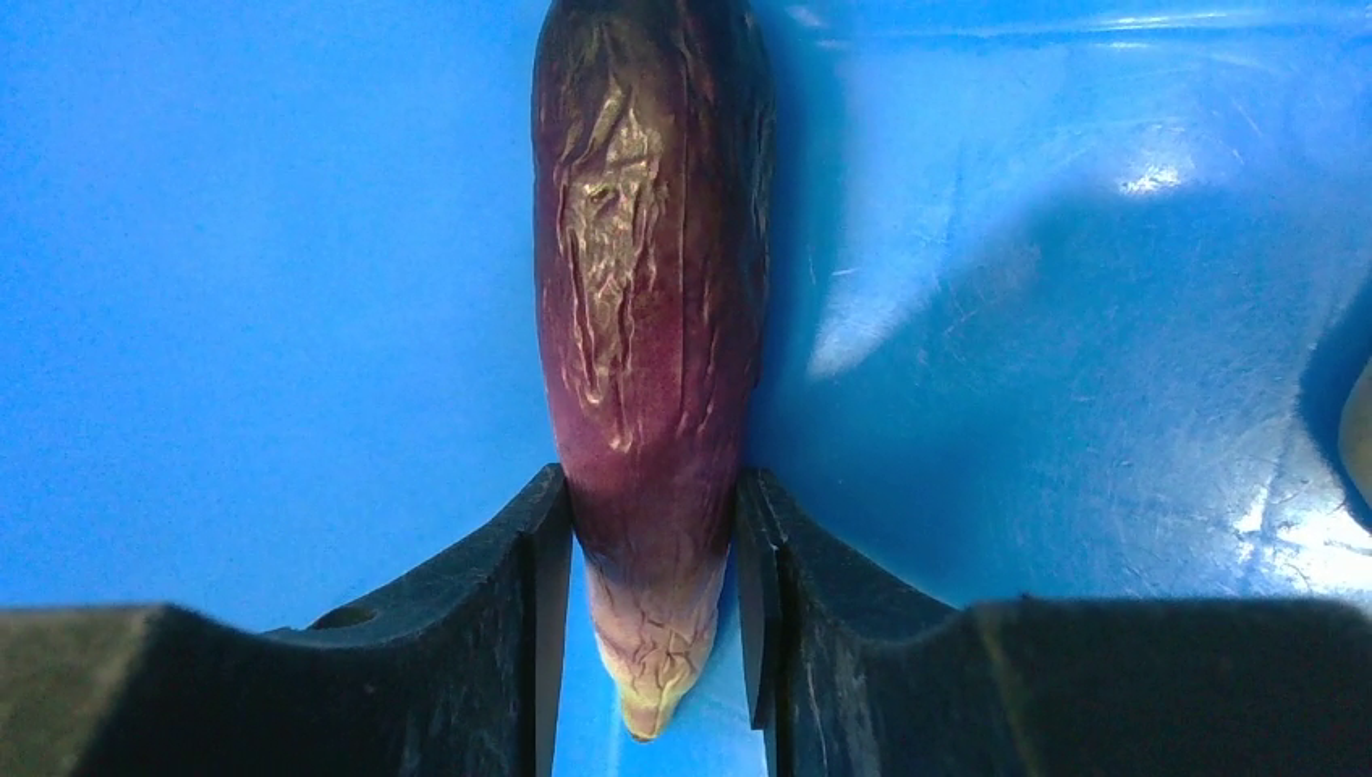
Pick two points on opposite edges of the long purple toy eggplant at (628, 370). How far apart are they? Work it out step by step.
Actual span ≈ 3.8 cm
Edge pixels: (544, 370), (759, 370)
Apparent span = 759 - 544 = 215 px
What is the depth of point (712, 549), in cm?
13.2
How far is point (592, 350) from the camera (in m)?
0.11
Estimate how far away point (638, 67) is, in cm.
10.1
